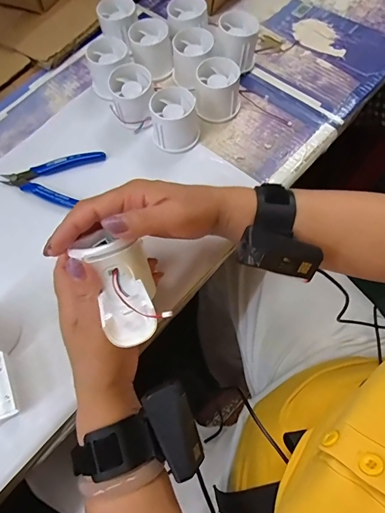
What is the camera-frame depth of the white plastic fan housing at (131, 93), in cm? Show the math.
Edge pixels: (131, 62), (131, 125)
Actual size across the line of sight: about 7.5 cm
Apparent size = 125 - 62 = 63 px
Focal length: about 350 px
Distance = focal length * actual size / apparent size = 350 * 7.5 / 63 = 41.7 cm
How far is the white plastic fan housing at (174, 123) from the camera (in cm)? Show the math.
Edge pixels: (173, 85), (173, 153)
Actual size across the line of sight: about 7.9 cm
Apparent size = 153 - 85 = 68 px
Distance = focal length * actual size / apparent size = 350 * 7.9 / 68 = 40.7 cm
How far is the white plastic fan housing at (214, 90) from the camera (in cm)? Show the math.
Edge pixels: (217, 56), (217, 123)
Actual size across the line of sight: about 8.1 cm
Apparent size = 123 - 56 = 67 px
Distance = focal length * actual size / apparent size = 350 * 8.1 / 67 = 42.3 cm
